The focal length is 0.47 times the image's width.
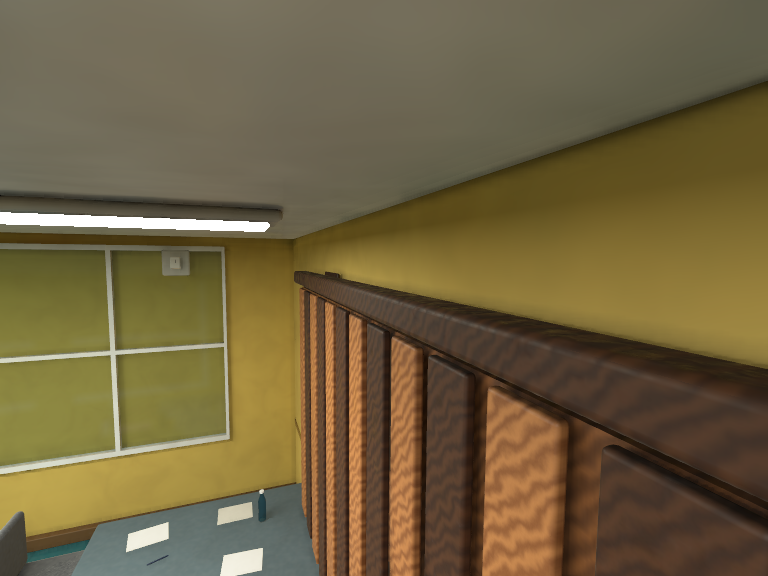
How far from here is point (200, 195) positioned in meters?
1.265

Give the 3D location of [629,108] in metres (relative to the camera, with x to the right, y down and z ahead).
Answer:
(0.335, -0.245, 0.512)

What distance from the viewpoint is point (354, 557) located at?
1.645m

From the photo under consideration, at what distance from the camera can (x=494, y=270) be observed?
2.952 ft

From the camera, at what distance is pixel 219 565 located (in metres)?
2.530

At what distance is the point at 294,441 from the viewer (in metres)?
4.442

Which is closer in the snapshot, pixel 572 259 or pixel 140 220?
pixel 572 259

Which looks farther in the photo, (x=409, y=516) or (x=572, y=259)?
(x=409, y=516)

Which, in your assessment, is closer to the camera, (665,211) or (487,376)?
(665,211)

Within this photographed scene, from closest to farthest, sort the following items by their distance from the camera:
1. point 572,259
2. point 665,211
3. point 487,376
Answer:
point 665,211
point 572,259
point 487,376

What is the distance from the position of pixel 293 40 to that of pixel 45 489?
16.517 ft

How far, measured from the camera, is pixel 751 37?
13.66 inches

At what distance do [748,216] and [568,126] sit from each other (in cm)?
26.0

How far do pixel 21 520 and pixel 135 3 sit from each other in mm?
4029

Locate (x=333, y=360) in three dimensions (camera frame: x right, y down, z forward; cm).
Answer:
(-26.4, 37.9, 196.4)

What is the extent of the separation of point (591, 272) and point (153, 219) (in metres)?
1.462

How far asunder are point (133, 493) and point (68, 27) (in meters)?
4.840

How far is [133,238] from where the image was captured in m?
3.708

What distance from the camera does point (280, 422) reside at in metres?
4.366

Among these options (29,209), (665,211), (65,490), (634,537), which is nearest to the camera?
(634,537)

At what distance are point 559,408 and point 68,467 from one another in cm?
479.8

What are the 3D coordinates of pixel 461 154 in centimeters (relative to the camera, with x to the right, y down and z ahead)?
(15.4, -26.5, 74.4)

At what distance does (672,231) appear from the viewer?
528 mm
